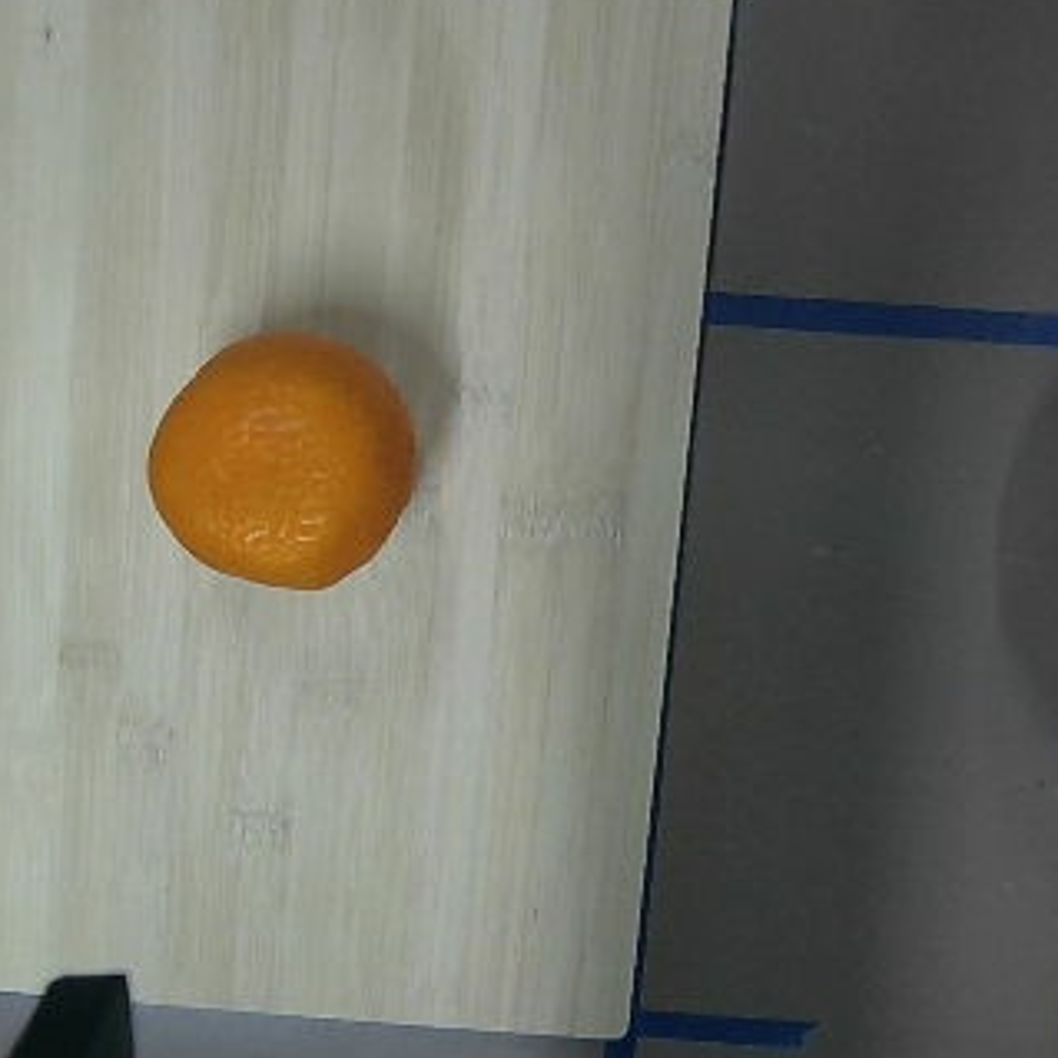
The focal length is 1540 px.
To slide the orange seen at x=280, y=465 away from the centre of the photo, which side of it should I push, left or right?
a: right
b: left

a: right

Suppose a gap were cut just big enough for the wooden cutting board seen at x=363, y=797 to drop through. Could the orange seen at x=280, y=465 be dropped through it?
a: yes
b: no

a: yes

